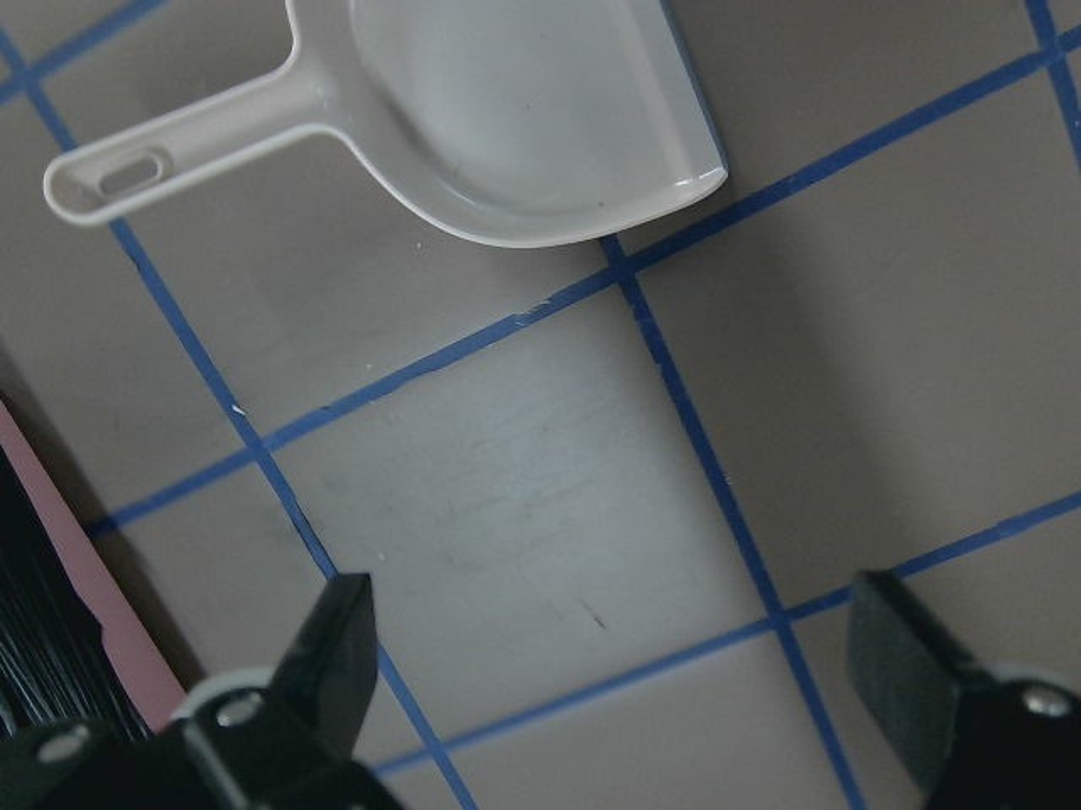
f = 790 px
- Okay, and how long is the handle near [114, 176]? Use meters.
= 0.141
- depth from camera for the handle near [114, 176]
Use meters.
= 0.374
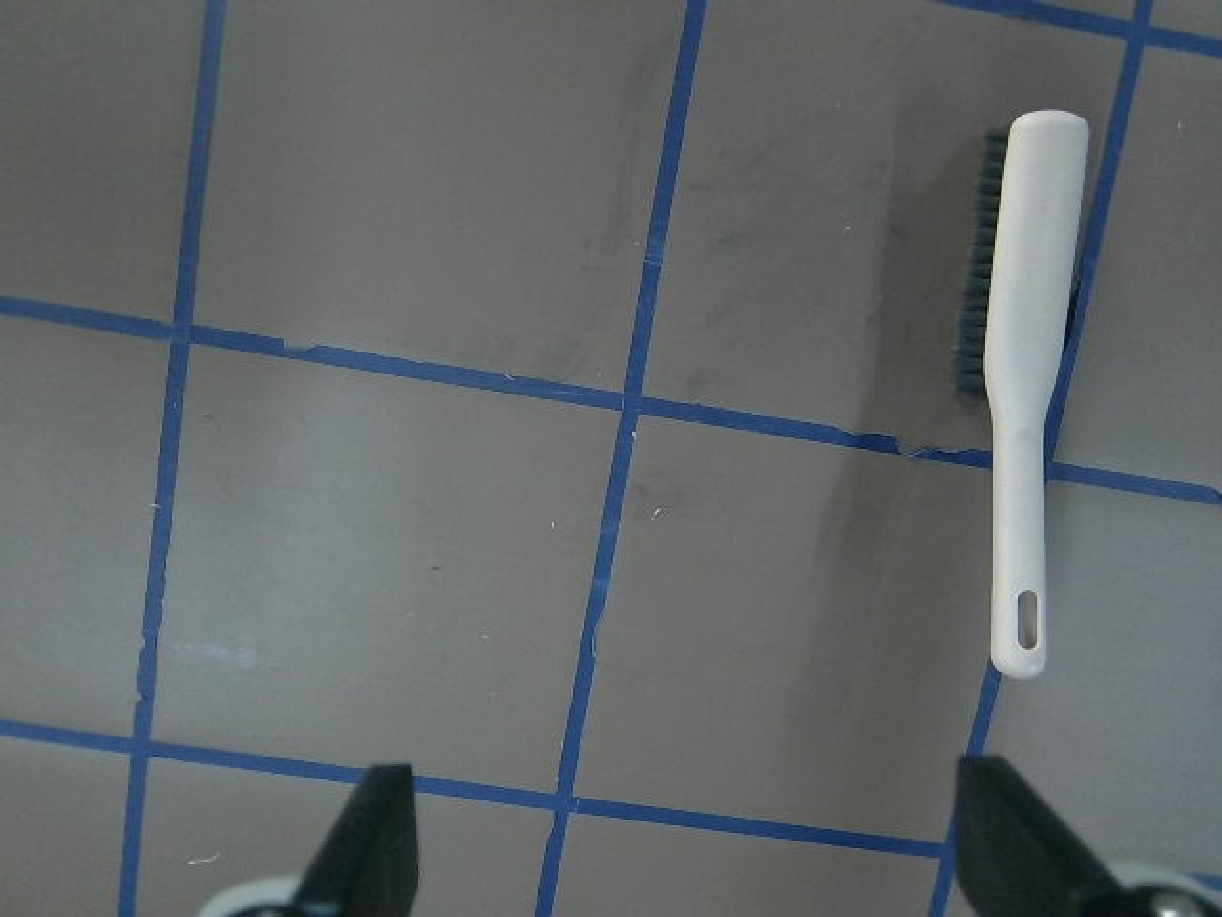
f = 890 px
- depth from camera for the handle near [1020, 581]
Use meters.
= 0.441
